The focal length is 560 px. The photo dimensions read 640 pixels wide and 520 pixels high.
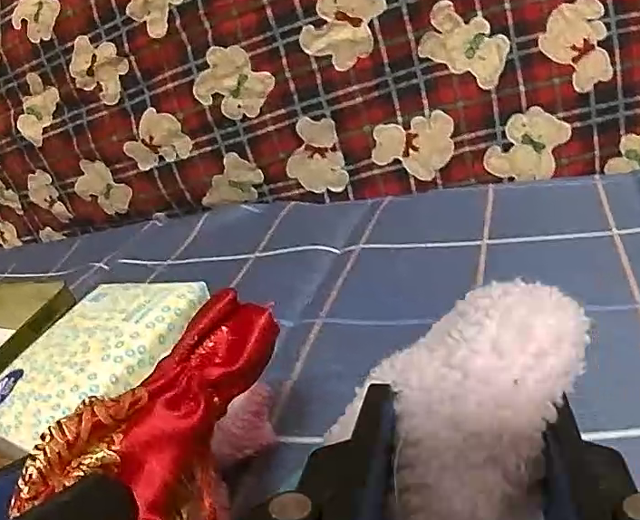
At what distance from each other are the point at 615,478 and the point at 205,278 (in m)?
0.375

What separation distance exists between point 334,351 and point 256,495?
0.101 m

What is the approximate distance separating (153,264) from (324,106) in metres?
0.199

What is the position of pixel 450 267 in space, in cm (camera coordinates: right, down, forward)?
(8.2, 0.5, 34.4)

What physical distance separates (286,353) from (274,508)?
22.5 centimetres

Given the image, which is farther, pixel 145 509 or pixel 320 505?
pixel 145 509

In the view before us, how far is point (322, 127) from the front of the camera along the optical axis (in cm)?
47.3

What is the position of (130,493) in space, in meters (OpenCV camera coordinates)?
(-0.050, 0.056, 0.125)

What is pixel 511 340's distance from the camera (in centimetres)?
10.3

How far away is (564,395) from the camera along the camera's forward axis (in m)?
0.096

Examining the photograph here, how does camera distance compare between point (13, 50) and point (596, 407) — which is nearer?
point (596, 407)

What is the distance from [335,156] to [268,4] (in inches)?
5.81

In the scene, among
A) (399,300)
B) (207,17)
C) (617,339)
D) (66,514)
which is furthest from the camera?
(207,17)

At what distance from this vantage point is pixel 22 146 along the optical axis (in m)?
0.559

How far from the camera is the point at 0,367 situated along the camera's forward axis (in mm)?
281

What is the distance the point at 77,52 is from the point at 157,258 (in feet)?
0.718

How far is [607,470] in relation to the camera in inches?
3.09

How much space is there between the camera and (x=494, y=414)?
3.67 inches

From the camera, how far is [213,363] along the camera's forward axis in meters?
0.152

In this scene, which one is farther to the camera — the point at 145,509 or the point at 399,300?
the point at 399,300

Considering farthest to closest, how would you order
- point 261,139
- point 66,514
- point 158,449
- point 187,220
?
1. point 187,220
2. point 261,139
3. point 158,449
4. point 66,514

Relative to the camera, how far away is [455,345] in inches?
4.31

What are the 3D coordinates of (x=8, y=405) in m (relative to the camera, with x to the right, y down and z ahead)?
(-0.151, 0.065, 0.227)
